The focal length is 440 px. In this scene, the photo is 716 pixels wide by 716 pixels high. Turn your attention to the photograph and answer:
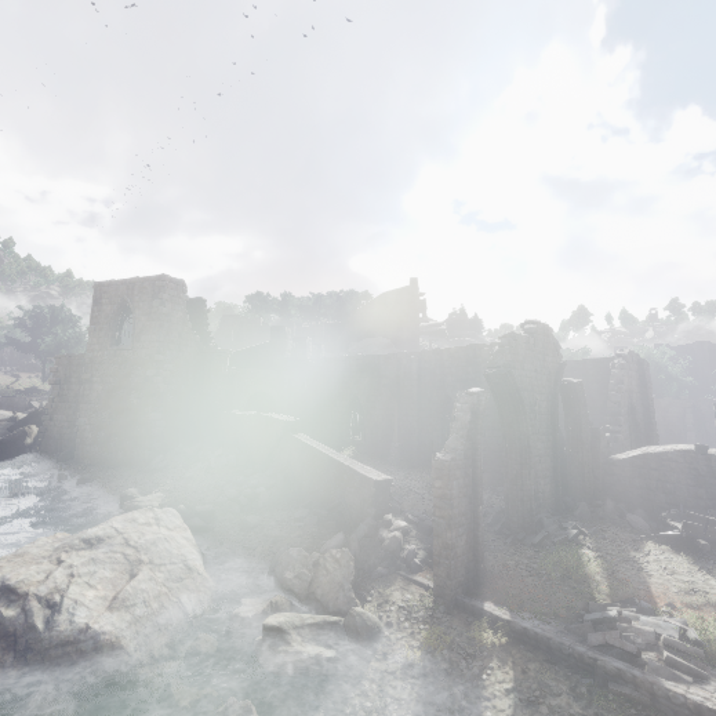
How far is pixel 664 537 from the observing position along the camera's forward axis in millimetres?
16794

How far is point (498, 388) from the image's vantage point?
1532 centimetres

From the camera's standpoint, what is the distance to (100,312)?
27.9 m

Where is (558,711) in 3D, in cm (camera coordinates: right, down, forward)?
(383, 676, 902)

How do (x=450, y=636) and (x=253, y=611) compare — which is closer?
(x=450, y=636)

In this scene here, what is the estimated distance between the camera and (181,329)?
27624 millimetres

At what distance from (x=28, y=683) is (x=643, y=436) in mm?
29192

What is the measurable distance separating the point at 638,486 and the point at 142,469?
24.4m

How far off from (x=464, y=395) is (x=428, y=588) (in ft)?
18.5

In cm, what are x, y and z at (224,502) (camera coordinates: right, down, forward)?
(-586, 628, 1956)

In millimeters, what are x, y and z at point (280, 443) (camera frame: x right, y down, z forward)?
(-3660, 3989, 20957)

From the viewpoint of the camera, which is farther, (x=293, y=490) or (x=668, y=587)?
(x=293, y=490)

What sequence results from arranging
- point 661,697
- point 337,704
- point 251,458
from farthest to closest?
point 251,458
point 337,704
point 661,697

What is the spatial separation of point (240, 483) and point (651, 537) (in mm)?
16225

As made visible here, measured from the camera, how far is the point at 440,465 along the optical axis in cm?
1274

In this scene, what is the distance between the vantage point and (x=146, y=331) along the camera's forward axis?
86.2 ft

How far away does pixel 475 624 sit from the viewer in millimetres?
11615

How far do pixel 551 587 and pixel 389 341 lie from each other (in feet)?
164

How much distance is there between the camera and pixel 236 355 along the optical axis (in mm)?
36284

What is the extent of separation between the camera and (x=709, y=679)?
30.2 feet

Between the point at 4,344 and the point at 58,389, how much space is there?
4529 cm

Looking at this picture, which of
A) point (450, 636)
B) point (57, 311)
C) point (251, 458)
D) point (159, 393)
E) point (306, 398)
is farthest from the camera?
point (57, 311)
